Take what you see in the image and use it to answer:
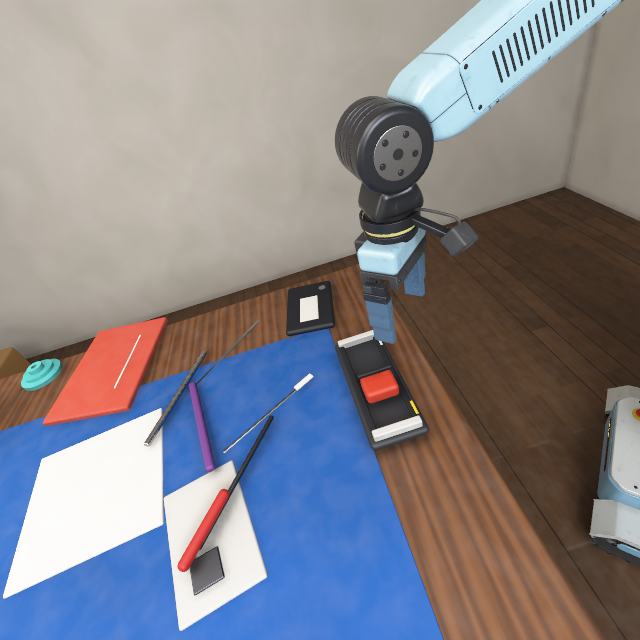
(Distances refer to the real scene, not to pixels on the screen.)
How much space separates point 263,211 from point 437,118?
2.05 metres

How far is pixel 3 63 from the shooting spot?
1639 mm

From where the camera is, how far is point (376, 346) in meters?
0.83

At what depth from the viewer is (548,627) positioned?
0.45 metres

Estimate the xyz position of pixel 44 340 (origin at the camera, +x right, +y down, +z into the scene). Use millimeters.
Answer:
(-1857, 138, 2503)

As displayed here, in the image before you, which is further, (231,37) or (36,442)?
(231,37)

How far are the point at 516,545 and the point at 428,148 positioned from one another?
1.756 ft

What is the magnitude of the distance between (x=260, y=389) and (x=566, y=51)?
258.9 cm

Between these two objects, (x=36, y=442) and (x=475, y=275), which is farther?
(x=475, y=275)

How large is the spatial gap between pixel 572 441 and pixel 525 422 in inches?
6.08

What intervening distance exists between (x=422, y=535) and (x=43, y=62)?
7.591 feet

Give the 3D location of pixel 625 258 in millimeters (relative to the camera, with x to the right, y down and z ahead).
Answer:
(1608, -324, 1953)

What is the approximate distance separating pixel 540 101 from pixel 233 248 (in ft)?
6.81

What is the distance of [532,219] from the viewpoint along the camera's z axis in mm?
2418

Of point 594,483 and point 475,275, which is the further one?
point 475,275

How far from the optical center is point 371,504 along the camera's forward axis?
1.972 ft

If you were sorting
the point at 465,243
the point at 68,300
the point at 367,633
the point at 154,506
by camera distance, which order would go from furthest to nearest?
1. the point at 68,300
2. the point at 154,506
3. the point at 367,633
4. the point at 465,243

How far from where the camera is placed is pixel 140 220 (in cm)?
216.4

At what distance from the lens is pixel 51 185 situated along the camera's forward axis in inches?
77.22

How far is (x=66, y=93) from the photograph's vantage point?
5.731 feet

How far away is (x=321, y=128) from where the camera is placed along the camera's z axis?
2070 mm

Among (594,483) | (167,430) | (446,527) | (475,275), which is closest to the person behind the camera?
(446,527)

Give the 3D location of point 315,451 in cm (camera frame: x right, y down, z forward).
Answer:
(-0.8, 24.6, 69.5)
